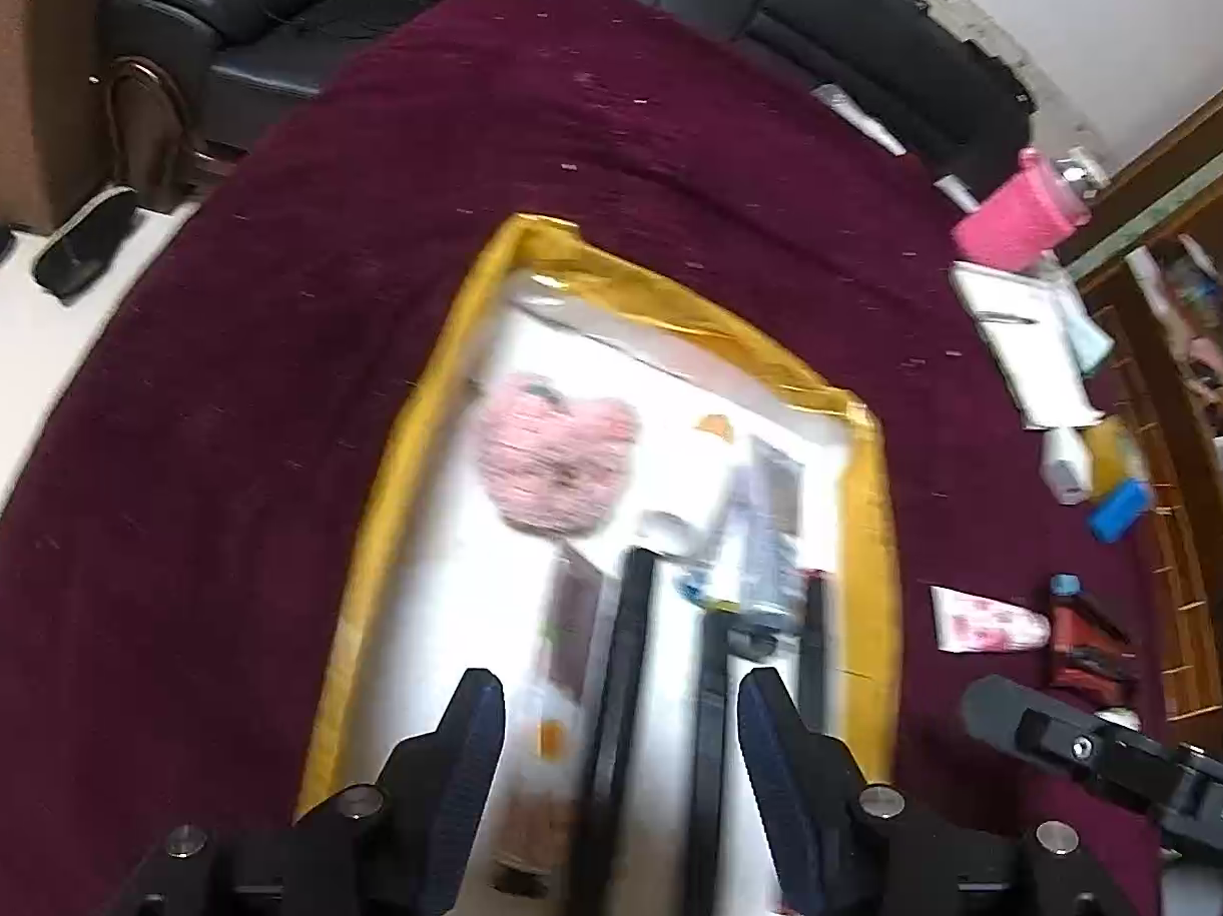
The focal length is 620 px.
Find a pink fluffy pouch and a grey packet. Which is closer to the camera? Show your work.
Pink fluffy pouch: at (548, 460), depth ≈ 18.8 cm
Grey packet: at (765, 520), depth ≈ 24.6 cm
Depths: 18.8 < 24.6
Closer to the camera: pink fluffy pouch
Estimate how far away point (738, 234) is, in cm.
33.9
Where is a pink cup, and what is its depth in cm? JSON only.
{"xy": [1020, 207], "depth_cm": 44.2}
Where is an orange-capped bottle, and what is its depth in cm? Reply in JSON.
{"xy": [716, 428], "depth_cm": 24.3}
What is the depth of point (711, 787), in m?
0.20
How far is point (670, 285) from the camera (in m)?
0.22
